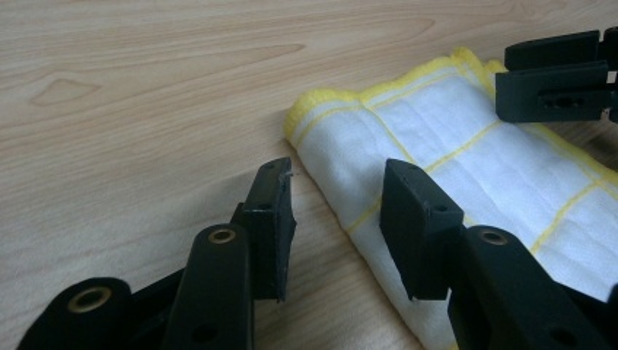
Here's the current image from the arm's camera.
Prompt: Depth to the spot at column 384, row 250, please. Measure in millimeters.
Response: 91 millimeters

Prompt: Do you think the spot at column 455, row 183 or the spot at column 551, row 56 is closer to the camera?
Response: The spot at column 455, row 183

Prompt: For this image, determine the depth of the spot at column 225, row 145. Measure in millimeters.
Response: 121 millimeters

